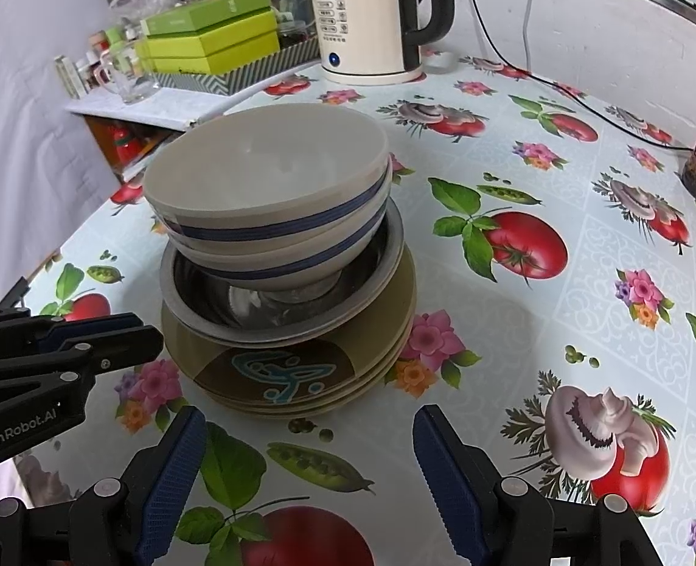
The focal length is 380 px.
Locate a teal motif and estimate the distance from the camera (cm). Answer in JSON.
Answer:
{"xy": [290, 375], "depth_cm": 17.3}

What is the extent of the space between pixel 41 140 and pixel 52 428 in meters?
1.112

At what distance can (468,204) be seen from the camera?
0.931ft

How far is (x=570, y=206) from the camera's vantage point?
0.917 feet

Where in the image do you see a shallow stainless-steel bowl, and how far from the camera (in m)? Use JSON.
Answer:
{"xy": [211, 308], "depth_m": 0.188}

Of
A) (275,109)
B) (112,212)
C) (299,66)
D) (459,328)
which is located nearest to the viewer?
(275,109)

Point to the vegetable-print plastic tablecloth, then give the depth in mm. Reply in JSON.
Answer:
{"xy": [582, 296], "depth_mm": 222}

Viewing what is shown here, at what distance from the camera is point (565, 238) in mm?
256

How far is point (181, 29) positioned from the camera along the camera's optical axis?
44.7cm

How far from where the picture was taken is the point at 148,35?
1.722 ft

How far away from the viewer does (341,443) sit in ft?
0.590

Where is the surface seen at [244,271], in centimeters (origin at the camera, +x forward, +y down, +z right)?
(14.1, -0.5, -4.0)

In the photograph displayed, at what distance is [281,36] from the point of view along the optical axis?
0.550m

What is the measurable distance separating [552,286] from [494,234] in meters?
0.059

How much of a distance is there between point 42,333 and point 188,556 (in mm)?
137

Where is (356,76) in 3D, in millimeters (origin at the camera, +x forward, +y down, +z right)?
(446, -274, 18)

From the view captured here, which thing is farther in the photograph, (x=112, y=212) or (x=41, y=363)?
(x=112, y=212)

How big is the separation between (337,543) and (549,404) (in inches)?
5.30

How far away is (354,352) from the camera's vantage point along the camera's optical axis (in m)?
0.177

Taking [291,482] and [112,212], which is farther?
[112,212]
